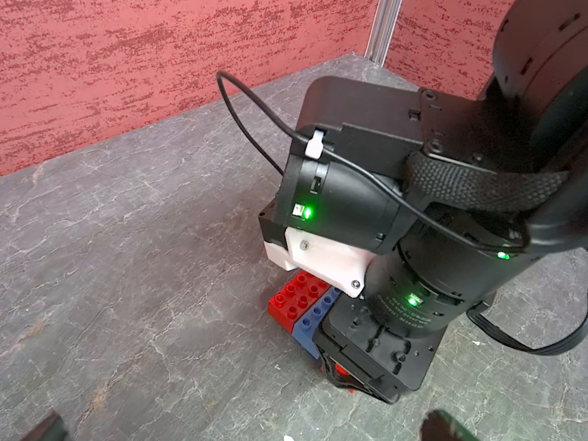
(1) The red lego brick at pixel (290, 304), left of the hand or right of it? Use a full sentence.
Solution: To bring the tool in line with the red lego brick at pixel (290, 304), nudge it right.
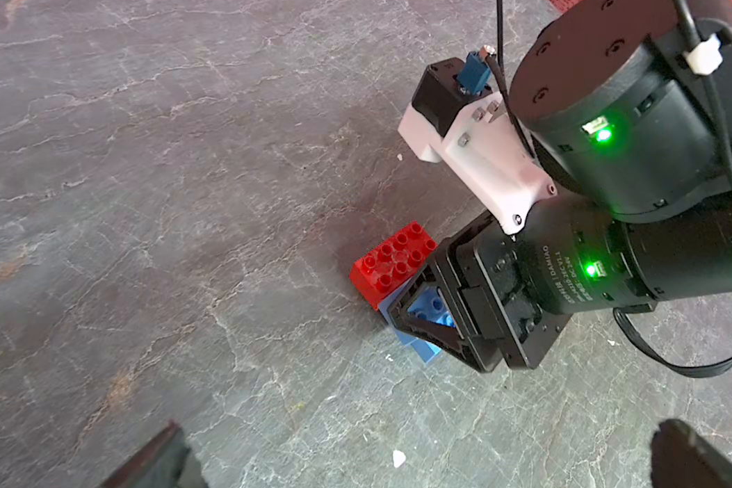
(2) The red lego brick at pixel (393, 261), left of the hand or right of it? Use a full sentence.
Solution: To bring the tool in line with the red lego brick at pixel (393, 261), nudge it left.
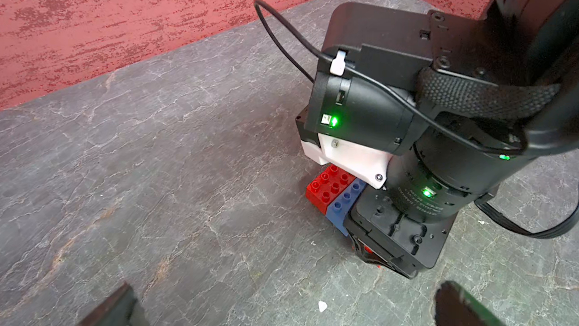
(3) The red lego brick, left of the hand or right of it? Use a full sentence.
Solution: To bring the tool in line with the red lego brick, nudge it right.
